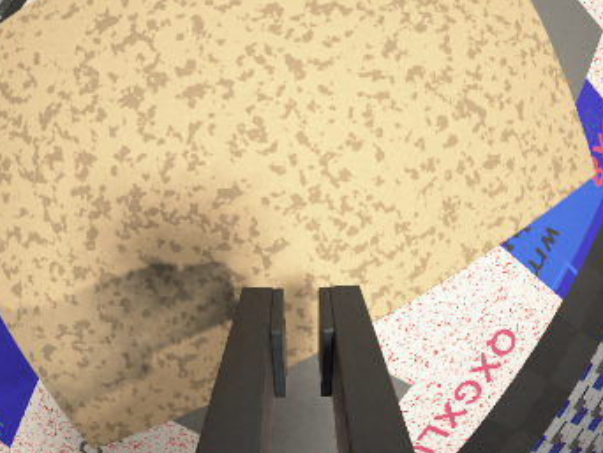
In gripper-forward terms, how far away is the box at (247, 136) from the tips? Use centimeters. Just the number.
4.9
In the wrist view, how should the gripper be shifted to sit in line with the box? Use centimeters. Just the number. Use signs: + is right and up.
[-1.7, +3.6]
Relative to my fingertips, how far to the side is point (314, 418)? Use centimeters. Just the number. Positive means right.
+1.0
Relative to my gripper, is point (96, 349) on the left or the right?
left
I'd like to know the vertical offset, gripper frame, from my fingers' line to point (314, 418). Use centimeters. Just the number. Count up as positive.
-15.3
